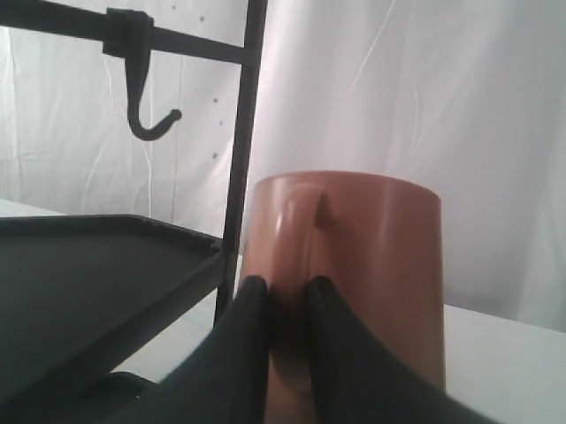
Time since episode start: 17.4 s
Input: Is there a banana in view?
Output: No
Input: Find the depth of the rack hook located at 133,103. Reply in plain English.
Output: Roughly 21.3 centimetres.
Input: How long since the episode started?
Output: 17.4 s
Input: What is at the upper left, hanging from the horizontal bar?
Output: A black hook
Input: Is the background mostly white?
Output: Yes, it is
